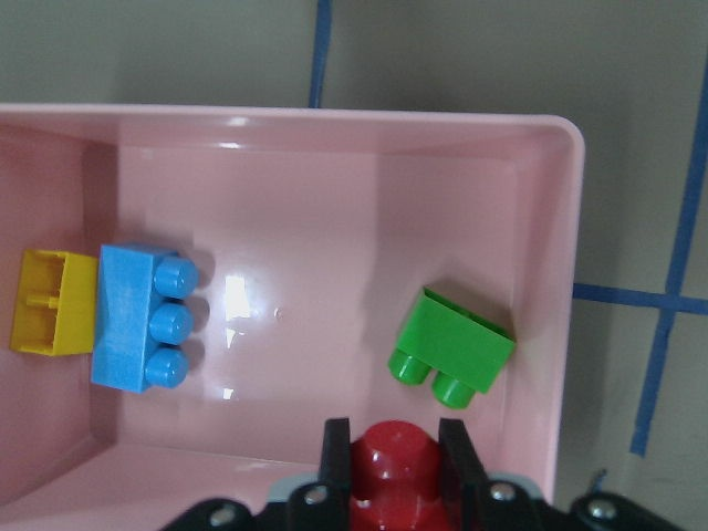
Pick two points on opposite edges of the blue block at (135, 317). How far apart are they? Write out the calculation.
Real size ~ 6.1 cm
Endpoints: (96, 314), (192, 323)
Size in pixels = sqrt((192 - 96)**2 + (323 - 314)**2) = 96 px
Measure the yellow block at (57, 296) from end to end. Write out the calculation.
Real size ~ 6.4 cm
Endpoints: (50, 354), (63, 251)
Size in pixels = sqrt((63 - 50)**2 + (354 - 251)**2) = 104 px
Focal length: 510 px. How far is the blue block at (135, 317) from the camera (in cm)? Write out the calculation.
Distance = focal length * real size / size in pixels = 510 * 6.1 / 96 = 32.4 cm
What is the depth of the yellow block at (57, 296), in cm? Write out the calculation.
Distance = focal length * real size / size in pixels = 510 * 6.4 / 104 = 31.4 cm
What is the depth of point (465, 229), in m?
0.334
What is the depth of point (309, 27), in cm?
33.3
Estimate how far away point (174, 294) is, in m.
0.337
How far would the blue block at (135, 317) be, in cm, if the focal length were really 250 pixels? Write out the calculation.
Distance = focal length * real size / size in pixels = 250 * 6.1 / 96 = 15.9 cm
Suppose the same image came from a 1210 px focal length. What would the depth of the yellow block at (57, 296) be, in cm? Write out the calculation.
Distance = focal length * real size / size in pixels = 1210 * 6.4 / 104 = 74.5 cm
